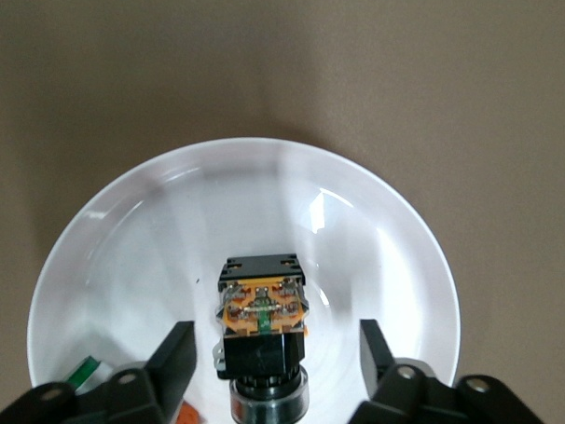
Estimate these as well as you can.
Input: does the white plate at (133, 266) fall within 1.9 inches of gripper tips
Output: No
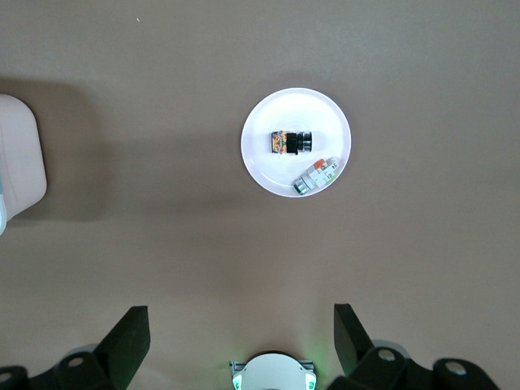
Input: does the white plate at (296, 110) fall within 10 inches of gripper tips
Output: No
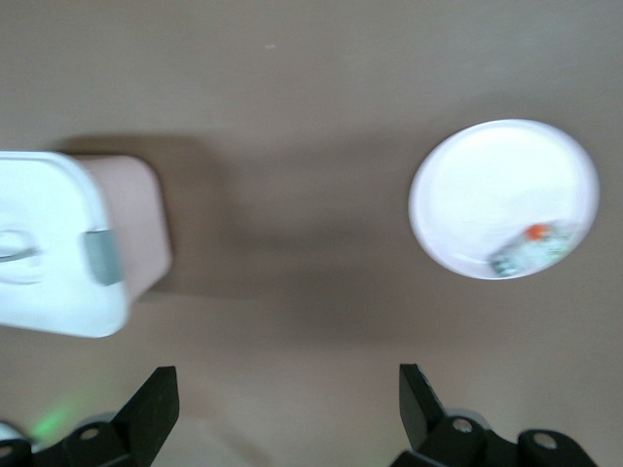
Input: does the white plate at (500, 177) fall within 7 inches of gripper tips
Output: No
